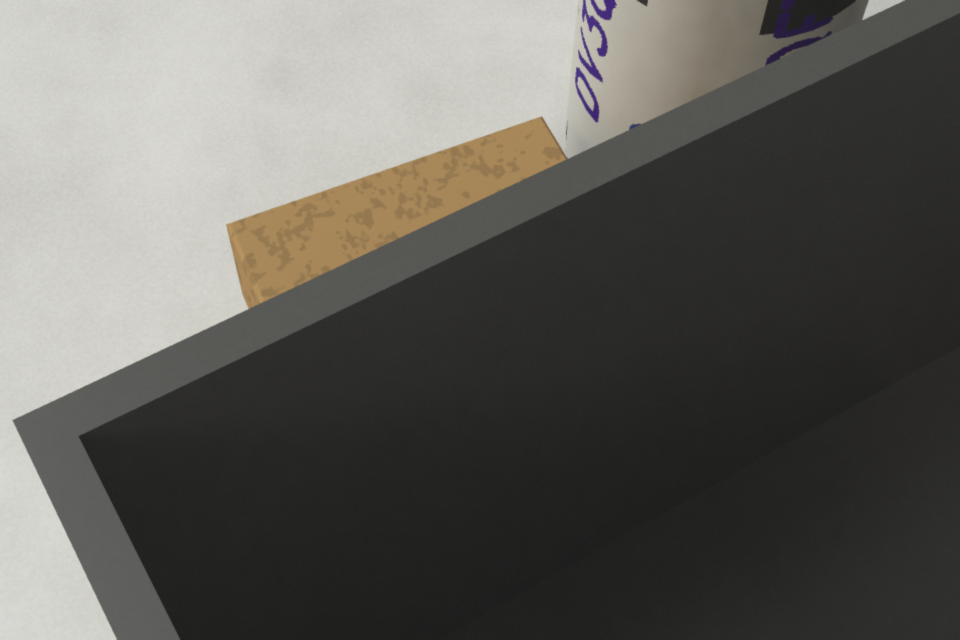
### nearer the camera? the surface at (202, 637) or the surface at (674, 158)
The surface at (674, 158).

### nearer the camera? the surface at (719, 27) or the surface at (507, 129)
The surface at (719, 27).

### nearer the camera? the surface at (853, 359) or the surface at (414, 325)
The surface at (414, 325).

### Kindly provide the distance between the surface at (414, 325) and the surface at (507, 129).
129 mm.

### Looking at this photo, what's the depth of the surface at (642, 55)?
256 mm.

### Find the real distance, not the image one, between the surface at (719, 27) and the surface at (642, 55).
18 mm.

